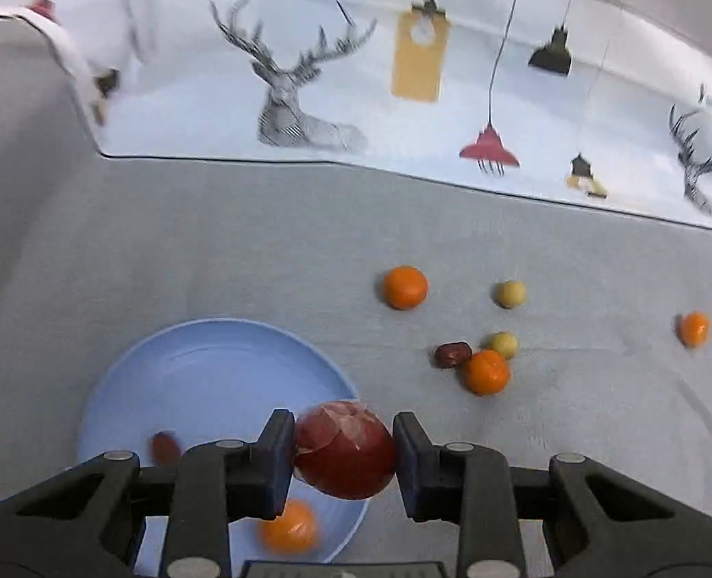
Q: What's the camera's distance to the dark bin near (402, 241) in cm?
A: not in this picture
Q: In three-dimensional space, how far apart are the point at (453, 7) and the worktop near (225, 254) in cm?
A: 38.6 cm
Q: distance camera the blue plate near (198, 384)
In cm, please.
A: 35.3 cm
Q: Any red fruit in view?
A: yep
